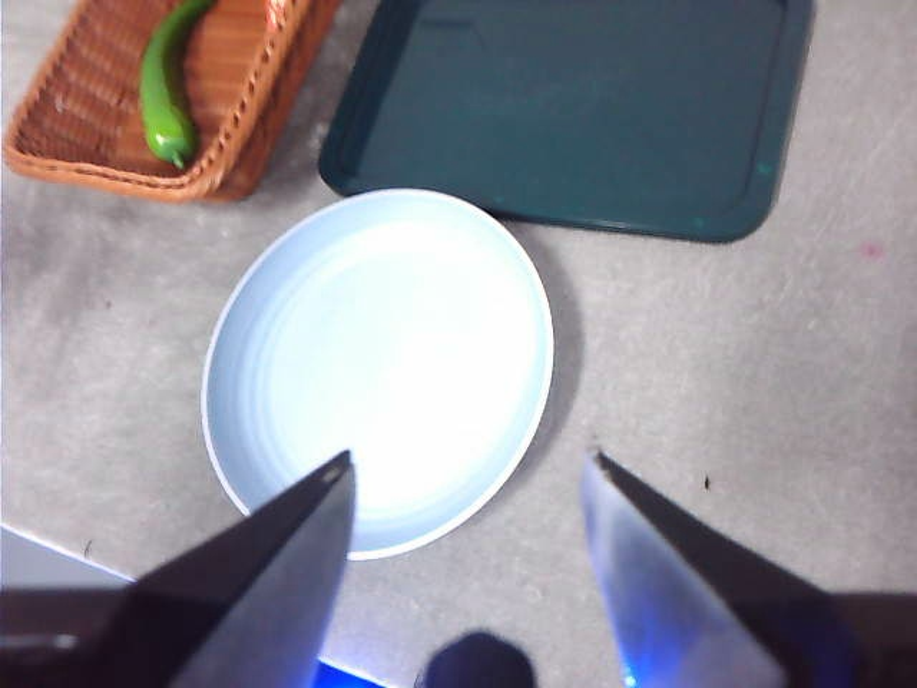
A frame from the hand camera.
the blue plate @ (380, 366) left-right offset from the fingertips (centimeters; positive means right): -5.0
forward gripper travel left to the blue plate (centimeters): 22.6
